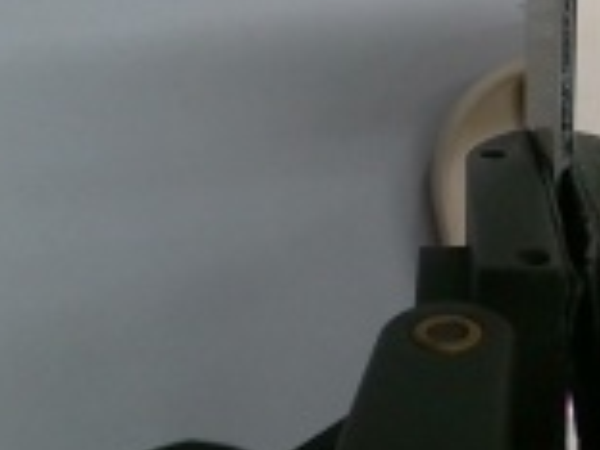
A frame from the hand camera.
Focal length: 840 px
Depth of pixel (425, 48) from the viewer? 23.3 centimetres
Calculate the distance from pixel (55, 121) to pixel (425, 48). 9.7 centimetres
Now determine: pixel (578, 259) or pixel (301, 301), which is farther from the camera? pixel (301, 301)
